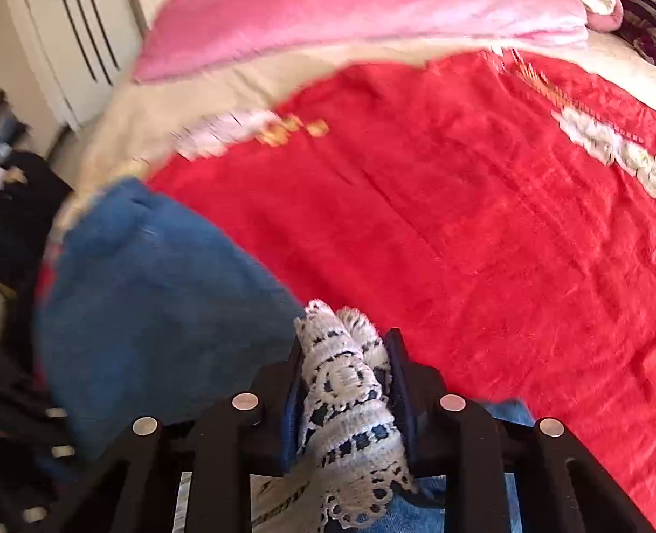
The picture puts the denim at <157, 305> at a depth of 5.9 in.
From where the picture was taken, the pink blanket at <361, 3> is about 17.4 in away.
Out of the point at <529, 452> and the point at <202, 39>, closest to the camera is the point at <529, 452>.
